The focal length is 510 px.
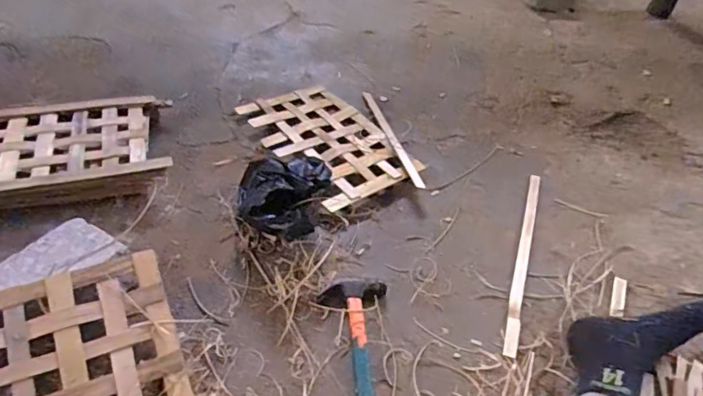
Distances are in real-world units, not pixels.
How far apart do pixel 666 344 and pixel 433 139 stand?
21.76 inches

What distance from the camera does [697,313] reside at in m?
0.708

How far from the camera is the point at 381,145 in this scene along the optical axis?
40.25 inches

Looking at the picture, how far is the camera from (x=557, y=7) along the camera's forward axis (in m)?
1.535

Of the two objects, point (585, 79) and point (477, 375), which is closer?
point (477, 375)

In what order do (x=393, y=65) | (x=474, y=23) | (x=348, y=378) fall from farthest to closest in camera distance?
(x=474, y=23), (x=393, y=65), (x=348, y=378)

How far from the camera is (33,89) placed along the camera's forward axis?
119.7 cm

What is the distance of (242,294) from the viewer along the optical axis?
2.539ft

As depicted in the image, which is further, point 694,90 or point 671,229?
point 694,90

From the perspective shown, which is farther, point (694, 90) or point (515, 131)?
point (694, 90)

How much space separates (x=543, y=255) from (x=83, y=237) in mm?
727

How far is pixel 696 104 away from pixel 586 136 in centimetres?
35.9

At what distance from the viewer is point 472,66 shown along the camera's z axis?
1.303m

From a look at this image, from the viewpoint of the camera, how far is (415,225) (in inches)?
35.12

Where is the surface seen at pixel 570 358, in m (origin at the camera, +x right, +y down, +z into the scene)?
(0.315, 0.232, 0.736)

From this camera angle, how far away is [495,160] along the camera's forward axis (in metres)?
1.036

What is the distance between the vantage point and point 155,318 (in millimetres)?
692

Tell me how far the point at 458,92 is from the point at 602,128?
33.6 centimetres

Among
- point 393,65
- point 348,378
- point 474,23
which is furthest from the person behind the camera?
point 474,23

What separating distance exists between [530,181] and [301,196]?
1.547 ft

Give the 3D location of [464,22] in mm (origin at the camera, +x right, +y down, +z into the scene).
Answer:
(322, -502, 1459)

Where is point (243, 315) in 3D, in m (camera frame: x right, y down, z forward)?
(-0.158, 0.171, 0.748)

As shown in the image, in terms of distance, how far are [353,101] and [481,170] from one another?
31.9 centimetres
